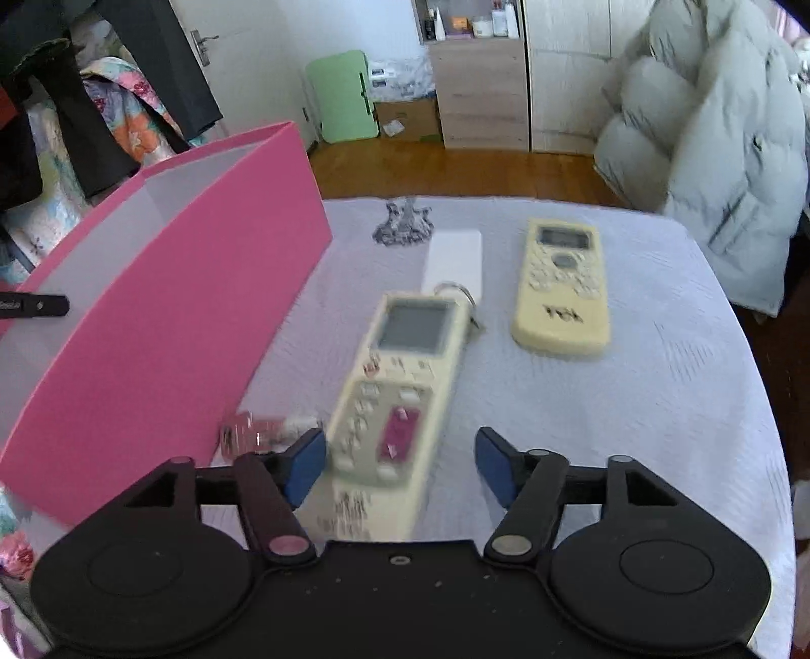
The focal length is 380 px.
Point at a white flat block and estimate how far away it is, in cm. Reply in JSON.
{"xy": [455, 263], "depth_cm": 25.3}
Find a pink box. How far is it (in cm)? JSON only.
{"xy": [167, 324], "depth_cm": 15.4}
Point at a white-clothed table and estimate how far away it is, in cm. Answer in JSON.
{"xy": [657, 404], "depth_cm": 15.9}
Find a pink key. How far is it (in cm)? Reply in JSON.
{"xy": [253, 430], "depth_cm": 19.0}
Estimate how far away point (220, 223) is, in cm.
17.7
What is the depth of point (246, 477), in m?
0.080
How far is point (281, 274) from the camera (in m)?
0.239
